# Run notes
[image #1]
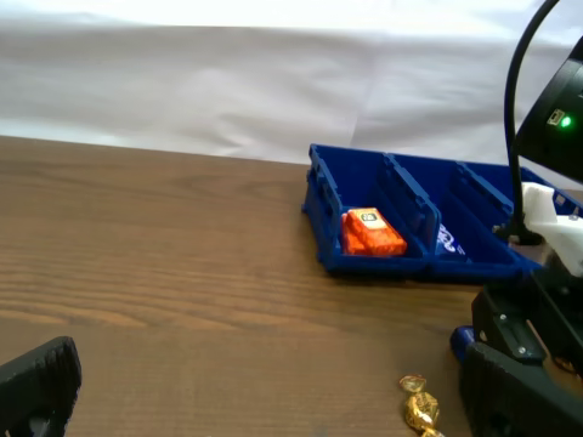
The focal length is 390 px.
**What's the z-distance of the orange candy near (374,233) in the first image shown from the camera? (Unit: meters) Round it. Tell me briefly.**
Looks like 0.40 m.

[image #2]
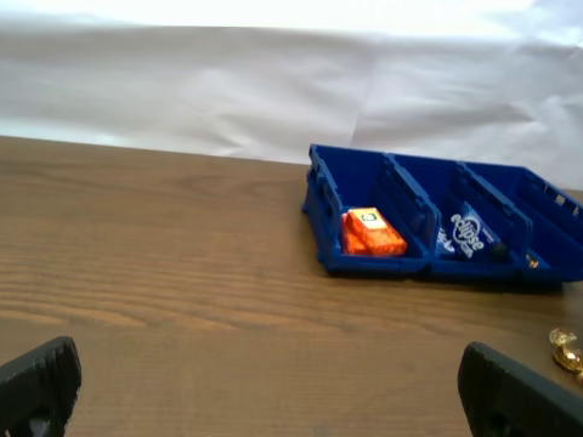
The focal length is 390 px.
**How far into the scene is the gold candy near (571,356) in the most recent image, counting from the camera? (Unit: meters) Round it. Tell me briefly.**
Looks like 0.35 m.

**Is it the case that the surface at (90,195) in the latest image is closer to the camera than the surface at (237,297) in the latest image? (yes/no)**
no

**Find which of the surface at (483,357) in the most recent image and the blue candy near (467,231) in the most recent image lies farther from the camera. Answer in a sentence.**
It would be the blue candy near (467,231) in the most recent image.

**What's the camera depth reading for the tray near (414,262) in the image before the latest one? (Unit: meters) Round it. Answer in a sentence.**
The camera is 0.39 m from the tray near (414,262) in the image before the latest one.

